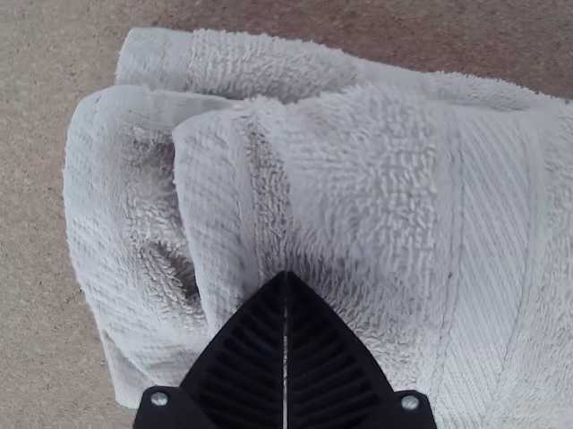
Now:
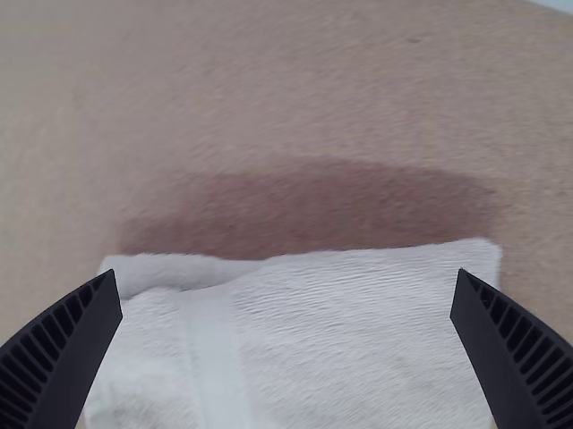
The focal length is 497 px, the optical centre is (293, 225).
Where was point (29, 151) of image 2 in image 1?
out of view
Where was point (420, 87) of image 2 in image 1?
out of view
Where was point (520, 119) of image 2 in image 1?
out of view
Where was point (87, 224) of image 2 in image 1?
out of view
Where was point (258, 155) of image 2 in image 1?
out of view
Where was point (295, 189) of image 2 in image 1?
out of view
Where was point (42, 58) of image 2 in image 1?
out of view
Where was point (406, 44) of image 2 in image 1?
out of view
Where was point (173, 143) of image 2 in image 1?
out of view
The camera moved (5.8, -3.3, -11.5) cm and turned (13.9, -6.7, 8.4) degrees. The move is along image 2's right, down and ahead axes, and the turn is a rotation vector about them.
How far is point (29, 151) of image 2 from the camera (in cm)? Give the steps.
Same point in image 1: out of view, so can't triangulate
Depth ≈ 28.7 cm
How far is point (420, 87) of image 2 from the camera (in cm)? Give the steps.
Same point in image 1: out of view, so can't triangulate
Depth ≈ 27.2 cm
